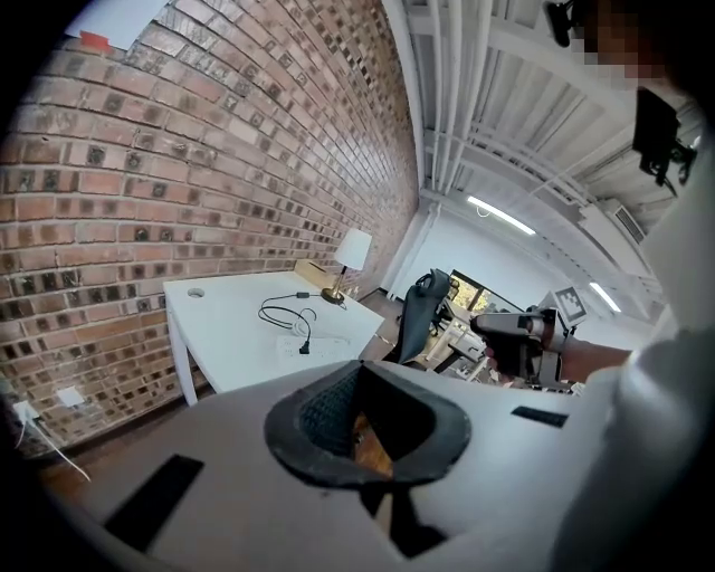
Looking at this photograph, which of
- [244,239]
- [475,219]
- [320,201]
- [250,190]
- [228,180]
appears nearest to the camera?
[228,180]

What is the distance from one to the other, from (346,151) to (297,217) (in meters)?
0.492

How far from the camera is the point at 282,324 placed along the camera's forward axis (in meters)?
0.517

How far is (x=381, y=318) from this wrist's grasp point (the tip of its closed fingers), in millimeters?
826

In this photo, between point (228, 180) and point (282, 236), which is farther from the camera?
point (282, 236)

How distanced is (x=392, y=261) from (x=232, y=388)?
4072 mm

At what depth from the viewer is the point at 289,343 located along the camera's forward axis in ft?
1.419

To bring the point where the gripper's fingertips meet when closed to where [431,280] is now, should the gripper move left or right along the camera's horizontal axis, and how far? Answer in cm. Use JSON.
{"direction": "right", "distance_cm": 39.2}

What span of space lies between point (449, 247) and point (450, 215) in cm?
78.0

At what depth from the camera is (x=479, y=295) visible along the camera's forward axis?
358.8cm

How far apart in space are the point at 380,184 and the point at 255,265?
1299mm

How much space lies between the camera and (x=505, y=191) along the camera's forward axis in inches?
88.34

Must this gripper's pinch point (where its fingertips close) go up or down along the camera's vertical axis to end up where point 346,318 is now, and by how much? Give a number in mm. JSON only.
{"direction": "down", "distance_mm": 126}

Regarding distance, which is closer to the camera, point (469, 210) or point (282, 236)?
point (282, 236)

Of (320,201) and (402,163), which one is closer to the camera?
(320,201)

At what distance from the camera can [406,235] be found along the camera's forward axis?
3993mm

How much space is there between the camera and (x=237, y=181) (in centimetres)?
45.8

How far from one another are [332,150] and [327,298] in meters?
0.778

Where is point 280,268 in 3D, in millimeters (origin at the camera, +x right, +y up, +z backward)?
(-432, 62, -892)

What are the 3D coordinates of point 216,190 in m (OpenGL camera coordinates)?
(-0.459, 0.289, -0.409)

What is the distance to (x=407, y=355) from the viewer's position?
947 millimetres

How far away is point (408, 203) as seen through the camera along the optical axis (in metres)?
2.773

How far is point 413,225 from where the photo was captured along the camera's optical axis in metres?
3.929

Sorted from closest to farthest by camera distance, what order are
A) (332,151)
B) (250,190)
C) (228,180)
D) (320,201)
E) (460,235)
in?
1. (228,180)
2. (250,190)
3. (332,151)
4. (320,201)
5. (460,235)

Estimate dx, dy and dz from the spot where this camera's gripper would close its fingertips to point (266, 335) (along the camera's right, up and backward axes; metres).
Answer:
(-0.275, -0.110, -0.331)

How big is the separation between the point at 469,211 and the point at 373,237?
244.6 cm

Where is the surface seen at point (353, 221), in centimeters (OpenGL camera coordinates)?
(-4.0, 49.1, -137.9)
